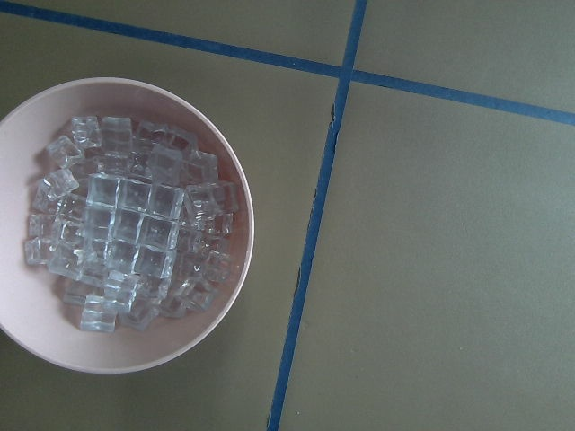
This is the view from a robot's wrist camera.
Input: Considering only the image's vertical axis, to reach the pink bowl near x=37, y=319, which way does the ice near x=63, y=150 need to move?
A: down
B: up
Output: A
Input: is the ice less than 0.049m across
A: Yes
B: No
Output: A
